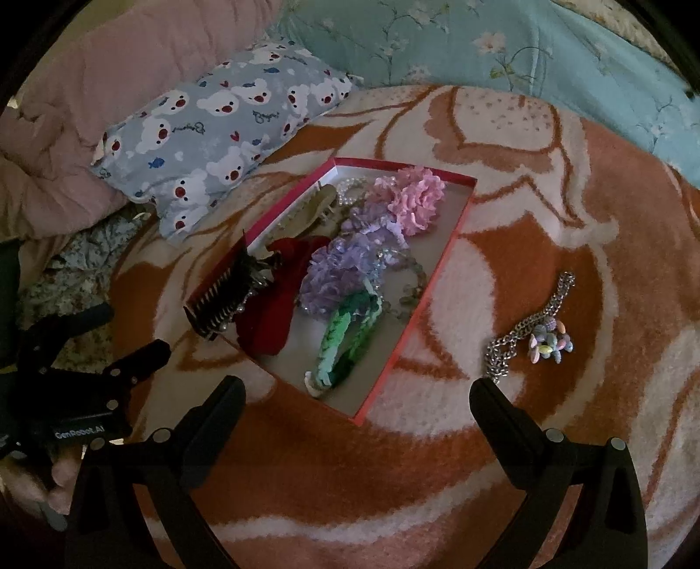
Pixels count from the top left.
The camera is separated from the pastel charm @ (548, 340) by 18.0 cm.
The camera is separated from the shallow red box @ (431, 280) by 20.1 cm.
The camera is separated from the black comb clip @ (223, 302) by 21.8 cm.
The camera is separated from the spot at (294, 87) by 40.9 cm.
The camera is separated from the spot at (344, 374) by 19.5 cm.
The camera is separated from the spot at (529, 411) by 16.1 cm.
